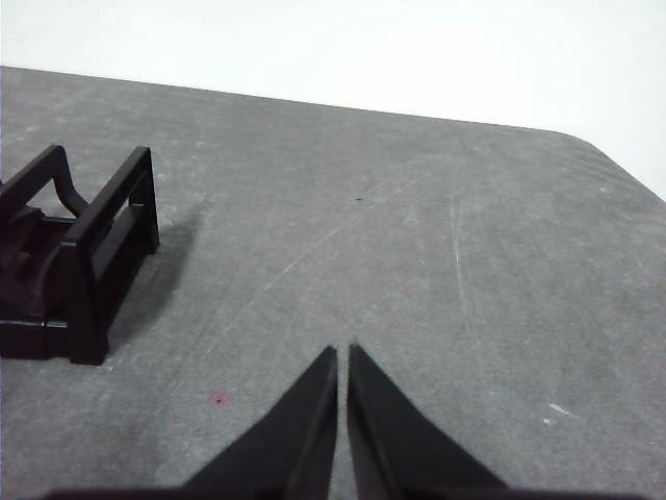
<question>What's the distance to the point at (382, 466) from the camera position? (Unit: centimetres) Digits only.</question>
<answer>7.3</answer>
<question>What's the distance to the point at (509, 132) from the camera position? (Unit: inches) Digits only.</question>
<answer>28.2</answer>
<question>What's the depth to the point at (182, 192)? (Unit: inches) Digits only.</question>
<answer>16.9</answer>
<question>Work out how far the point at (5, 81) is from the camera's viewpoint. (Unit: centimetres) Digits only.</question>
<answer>60.1</answer>
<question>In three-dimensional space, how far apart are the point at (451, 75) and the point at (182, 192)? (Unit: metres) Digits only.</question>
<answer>0.456</answer>
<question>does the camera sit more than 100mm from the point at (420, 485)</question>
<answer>no</answer>
